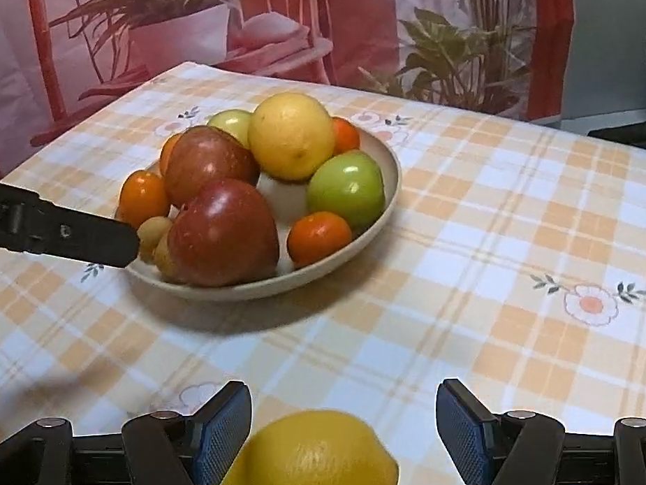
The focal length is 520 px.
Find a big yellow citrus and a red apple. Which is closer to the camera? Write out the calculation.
Big yellow citrus: at (295, 137), depth ≈ 30.6 cm
Red apple: at (225, 235), depth ≈ 25.5 cm
Depths: 25.5 < 30.6
Closer to the camera: red apple
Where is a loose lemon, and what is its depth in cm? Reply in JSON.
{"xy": [309, 472], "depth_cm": 15.4}
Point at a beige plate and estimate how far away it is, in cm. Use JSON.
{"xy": [228, 294], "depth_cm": 26.7}
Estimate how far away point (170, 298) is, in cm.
30.6
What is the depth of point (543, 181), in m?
0.354
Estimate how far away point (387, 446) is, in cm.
22.0
